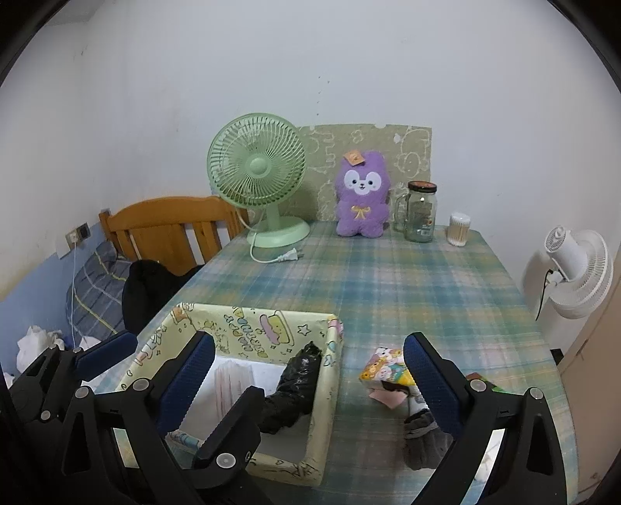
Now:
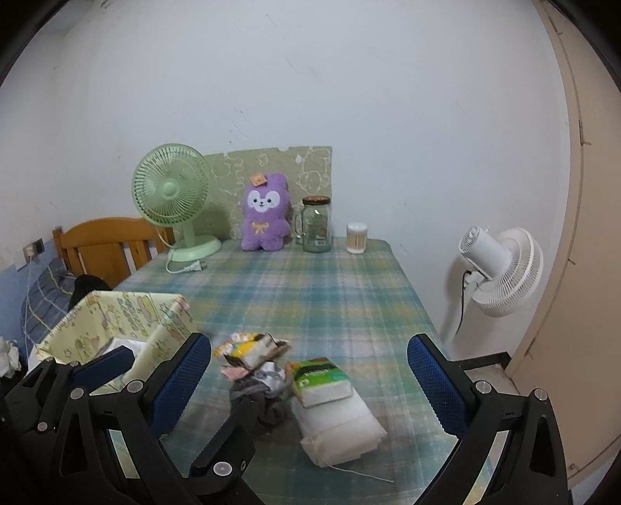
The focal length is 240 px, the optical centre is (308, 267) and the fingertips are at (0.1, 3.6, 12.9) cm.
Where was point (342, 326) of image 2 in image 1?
[474, 334]
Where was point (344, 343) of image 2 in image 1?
[480, 354]
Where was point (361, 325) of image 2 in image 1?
[490, 332]
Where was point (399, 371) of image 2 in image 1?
[526, 382]
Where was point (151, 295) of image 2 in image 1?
[285, 314]
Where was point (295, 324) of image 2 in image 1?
[431, 331]
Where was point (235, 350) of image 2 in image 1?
[400, 376]
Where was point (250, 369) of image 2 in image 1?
[415, 395]
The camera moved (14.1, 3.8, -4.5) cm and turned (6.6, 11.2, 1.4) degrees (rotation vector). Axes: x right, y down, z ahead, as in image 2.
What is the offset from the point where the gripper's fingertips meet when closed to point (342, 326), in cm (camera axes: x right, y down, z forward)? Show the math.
Match in image 1: (474, 334)
Lens distortion: too large to triangulate
Depth by eye: about 36.3 cm
Right of the camera: about 5.2 cm
Down from the camera: about 9.3 cm
From the fingertips = (right, down, depth) - fingertips = (5.2, 9.3, 36.3) - (0.1, 3.6, 12.9) = (5.1, 5.7, 23.4) cm
Between the fingers? no
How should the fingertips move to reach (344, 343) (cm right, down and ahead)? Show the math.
Match in image 1: (480, 354)
Lens distortion: too large to triangulate
Depth by eye: about 32.9 cm
Right of the camera: about 5.0 cm
Down from the camera: about 11.0 cm
From the fingertips = (right, down, depth) - fingertips = (5.0, 11.0, 32.9) - (0.1, 3.6, 12.9) = (4.9, 7.4, 20.0) cm
Between the fingers? no
